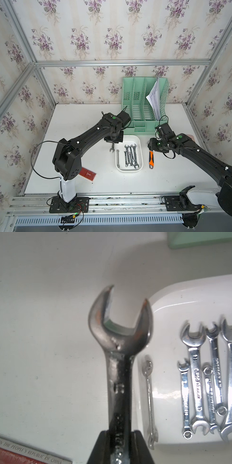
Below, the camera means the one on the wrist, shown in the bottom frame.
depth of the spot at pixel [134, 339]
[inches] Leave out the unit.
3
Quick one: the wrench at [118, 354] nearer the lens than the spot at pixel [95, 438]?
Yes.
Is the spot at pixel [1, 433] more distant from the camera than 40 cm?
No.
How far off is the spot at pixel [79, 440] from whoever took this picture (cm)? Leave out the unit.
26
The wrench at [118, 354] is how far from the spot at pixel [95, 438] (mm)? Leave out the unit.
222
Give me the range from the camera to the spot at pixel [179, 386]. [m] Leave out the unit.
0.22
